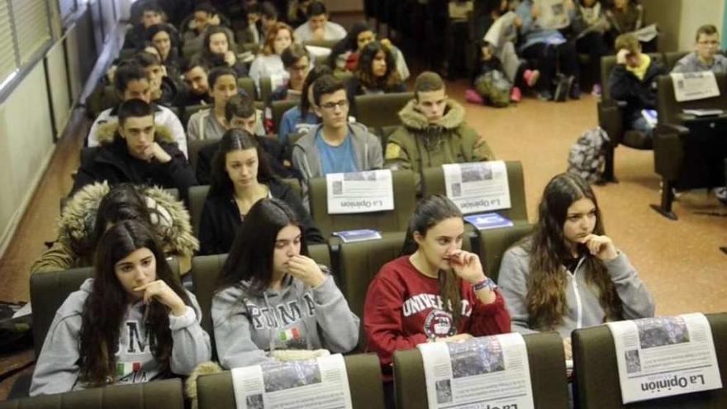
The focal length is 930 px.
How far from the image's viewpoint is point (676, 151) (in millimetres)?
5676

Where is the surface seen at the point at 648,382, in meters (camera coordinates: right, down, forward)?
(0.77, 0.48, 2.51)

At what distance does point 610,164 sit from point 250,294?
4108 mm

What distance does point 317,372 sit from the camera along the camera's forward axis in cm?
233

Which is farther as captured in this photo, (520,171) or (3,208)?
(3,208)

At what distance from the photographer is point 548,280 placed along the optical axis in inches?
117

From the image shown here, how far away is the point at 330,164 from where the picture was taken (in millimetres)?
4586

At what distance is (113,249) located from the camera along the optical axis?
2.64 m

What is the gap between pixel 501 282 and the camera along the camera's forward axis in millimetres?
3100

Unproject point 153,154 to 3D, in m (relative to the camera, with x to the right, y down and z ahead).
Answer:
(-0.95, -0.23, 4.21)

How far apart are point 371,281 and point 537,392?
3.21 ft

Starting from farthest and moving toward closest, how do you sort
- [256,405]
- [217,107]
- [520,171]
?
[217,107] → [520,171] → [256,405]

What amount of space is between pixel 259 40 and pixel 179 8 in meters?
2.01

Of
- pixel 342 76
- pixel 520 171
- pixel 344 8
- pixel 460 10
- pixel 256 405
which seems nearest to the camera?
pixel 256 405

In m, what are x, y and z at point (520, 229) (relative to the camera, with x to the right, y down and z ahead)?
(0.57, 0.09, 3.36)

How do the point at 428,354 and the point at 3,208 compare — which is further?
the point at 3,208

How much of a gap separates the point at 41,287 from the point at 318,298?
0.93 meters

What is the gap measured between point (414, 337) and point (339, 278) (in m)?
0.62

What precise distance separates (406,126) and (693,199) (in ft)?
7.74

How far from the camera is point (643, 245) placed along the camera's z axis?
524 cm

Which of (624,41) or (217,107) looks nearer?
(217,107)

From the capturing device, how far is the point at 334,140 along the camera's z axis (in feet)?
15.1

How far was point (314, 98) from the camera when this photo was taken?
4641 mm
